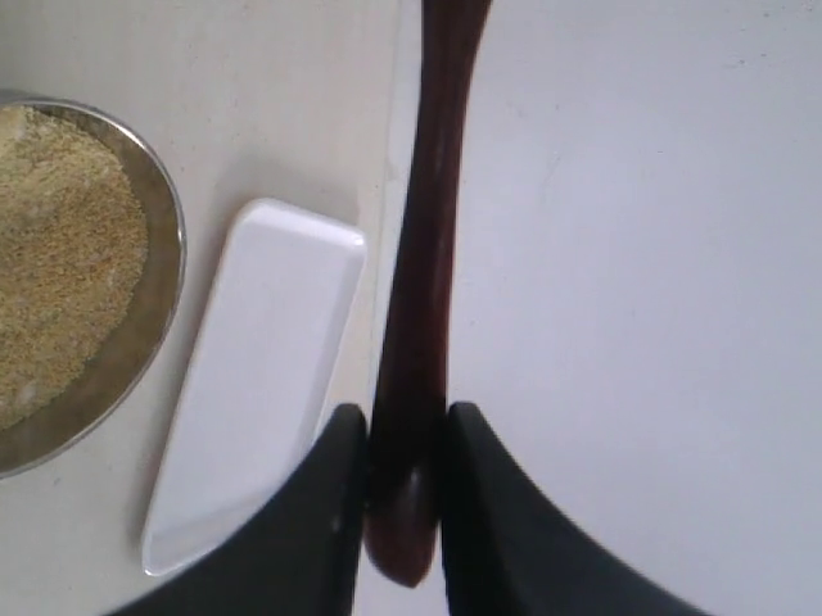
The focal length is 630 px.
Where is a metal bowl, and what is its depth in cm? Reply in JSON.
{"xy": [159, 257], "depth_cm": 27.4}
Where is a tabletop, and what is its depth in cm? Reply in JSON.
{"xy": [642, 321], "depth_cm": 52.0}
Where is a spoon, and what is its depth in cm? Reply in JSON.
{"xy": [429, 257], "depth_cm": 11.2}
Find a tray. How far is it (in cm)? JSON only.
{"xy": [257, 385], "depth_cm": 48.6}
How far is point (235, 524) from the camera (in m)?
0.508
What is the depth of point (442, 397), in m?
0.113
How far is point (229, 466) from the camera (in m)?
0.482
